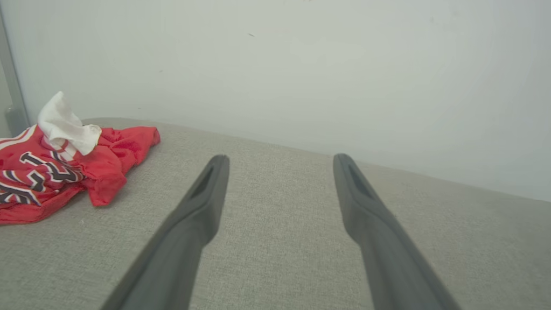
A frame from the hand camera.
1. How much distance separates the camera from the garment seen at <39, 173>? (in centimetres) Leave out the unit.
26.6
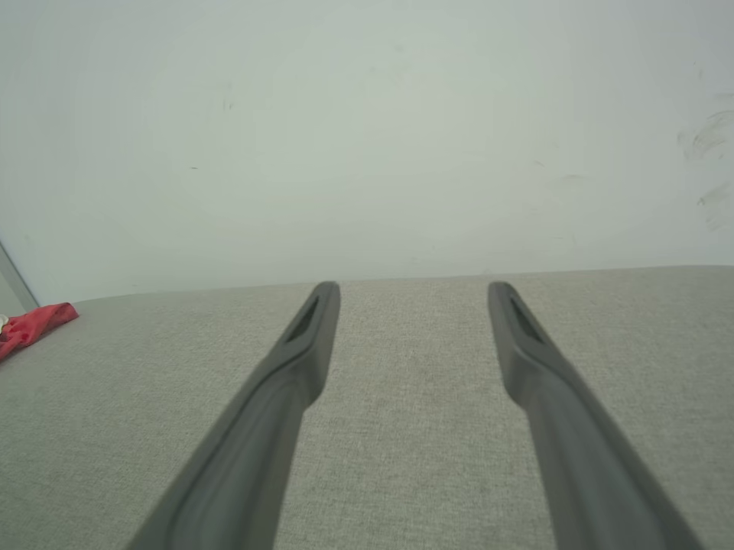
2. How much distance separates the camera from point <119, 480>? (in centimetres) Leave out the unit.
27.6
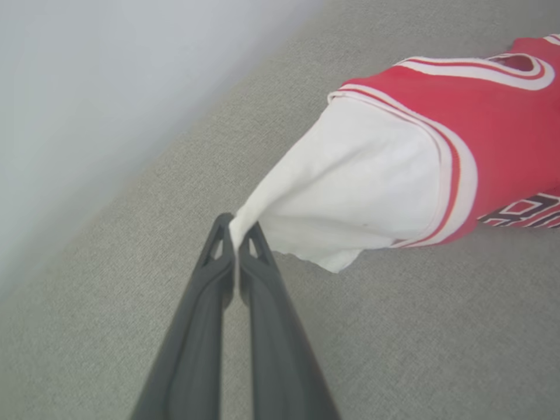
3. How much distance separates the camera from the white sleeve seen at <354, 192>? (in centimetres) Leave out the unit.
12.9
